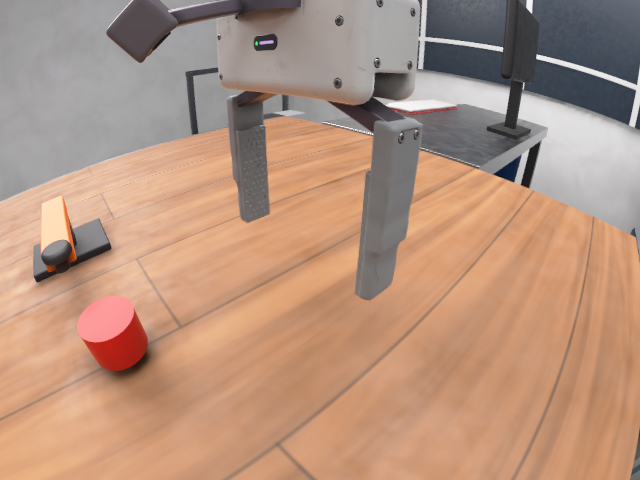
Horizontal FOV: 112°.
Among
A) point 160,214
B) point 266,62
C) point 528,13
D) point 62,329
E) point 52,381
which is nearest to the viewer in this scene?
point 266,62

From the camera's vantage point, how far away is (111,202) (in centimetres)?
41.8

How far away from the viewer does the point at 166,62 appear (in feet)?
9.45

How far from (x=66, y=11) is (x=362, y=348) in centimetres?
367.0

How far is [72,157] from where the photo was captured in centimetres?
258.5

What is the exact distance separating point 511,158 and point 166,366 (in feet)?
4.06

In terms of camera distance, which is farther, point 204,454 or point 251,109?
point 251,109

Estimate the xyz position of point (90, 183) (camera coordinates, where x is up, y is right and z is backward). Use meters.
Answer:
(0.103, -0.418, -0.489)

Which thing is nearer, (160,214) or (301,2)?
(301,2)

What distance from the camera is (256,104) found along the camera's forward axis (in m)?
0.21

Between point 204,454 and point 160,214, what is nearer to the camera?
point 204,454

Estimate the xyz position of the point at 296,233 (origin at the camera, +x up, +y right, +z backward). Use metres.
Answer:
(0.007, -0.025, -0.349)

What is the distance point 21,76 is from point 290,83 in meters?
3.55

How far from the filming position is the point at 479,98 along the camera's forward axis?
8.015ft

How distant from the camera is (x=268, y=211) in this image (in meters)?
0.25

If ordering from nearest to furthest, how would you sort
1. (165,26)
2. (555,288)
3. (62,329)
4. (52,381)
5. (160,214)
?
1. (165,26)
2. (52,381)
3. (62,329)
4. (555,288)
5. (160,214)

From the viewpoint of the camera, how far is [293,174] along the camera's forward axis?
0.50 meters

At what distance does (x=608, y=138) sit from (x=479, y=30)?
1371 millimetres

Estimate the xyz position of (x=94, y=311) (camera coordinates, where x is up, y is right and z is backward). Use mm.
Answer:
(-49, -155, -184)

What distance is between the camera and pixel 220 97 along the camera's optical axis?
11.598 ft

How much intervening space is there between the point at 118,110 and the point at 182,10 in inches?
139.79

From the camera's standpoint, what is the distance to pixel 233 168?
223 mm

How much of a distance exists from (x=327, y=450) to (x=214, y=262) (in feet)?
0.67
